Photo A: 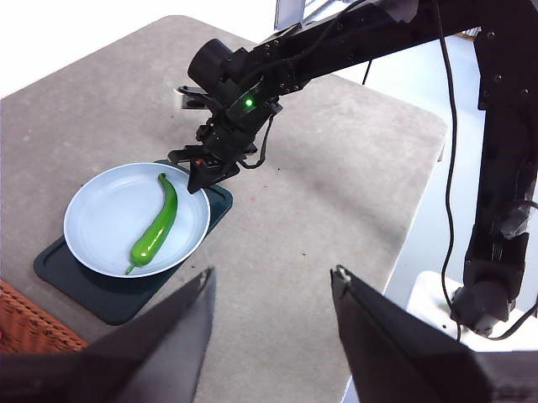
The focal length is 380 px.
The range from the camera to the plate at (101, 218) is 584 mm.
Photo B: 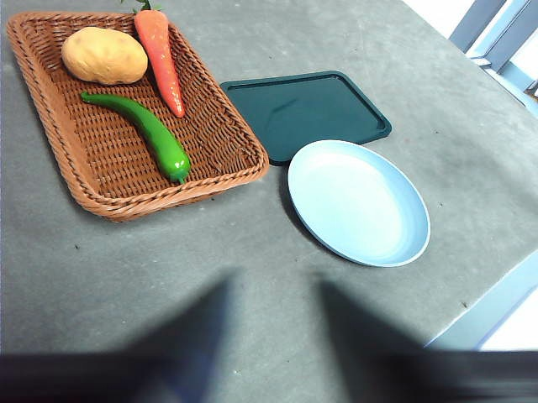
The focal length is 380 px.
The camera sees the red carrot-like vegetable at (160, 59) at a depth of 467 mm.
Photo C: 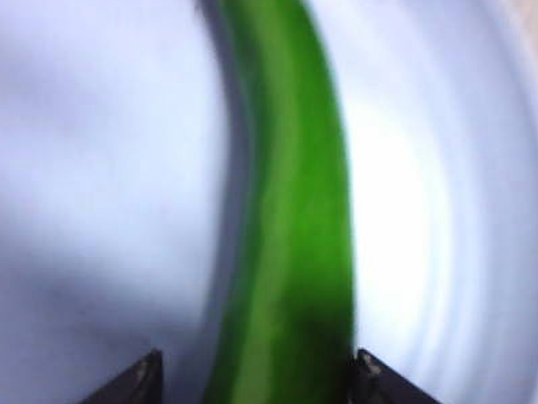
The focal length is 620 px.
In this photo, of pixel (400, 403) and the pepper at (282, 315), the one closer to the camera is pixel (400, 403).
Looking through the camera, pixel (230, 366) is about 143 mm away.
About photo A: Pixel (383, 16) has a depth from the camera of 366 mm.
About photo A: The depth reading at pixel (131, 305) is 497 mm.
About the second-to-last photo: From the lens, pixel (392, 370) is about 63 mm away.
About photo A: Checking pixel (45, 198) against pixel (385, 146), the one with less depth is pixel (45, 198).
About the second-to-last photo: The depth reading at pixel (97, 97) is 438 mm.
